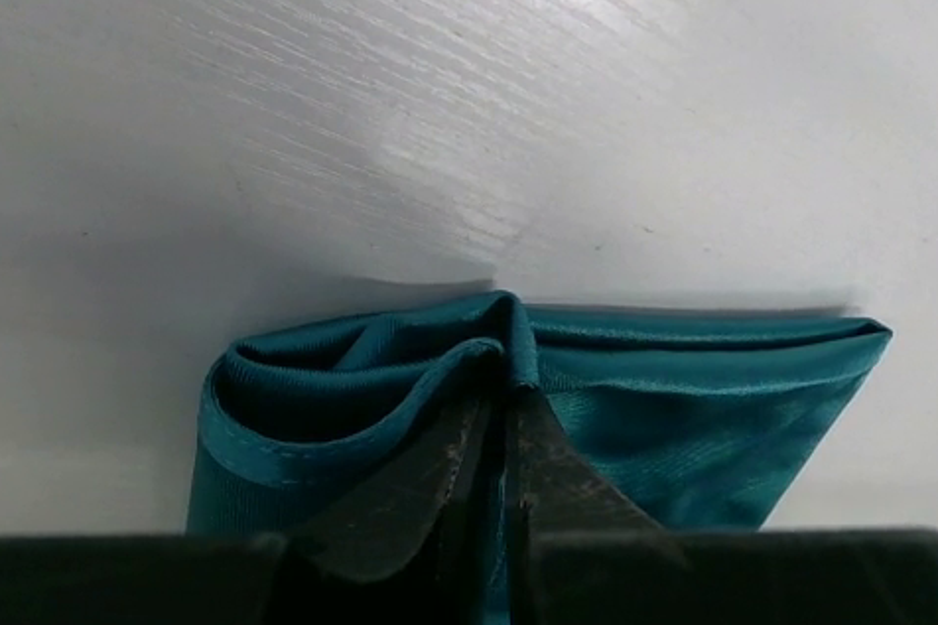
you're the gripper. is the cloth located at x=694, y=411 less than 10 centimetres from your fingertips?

yes

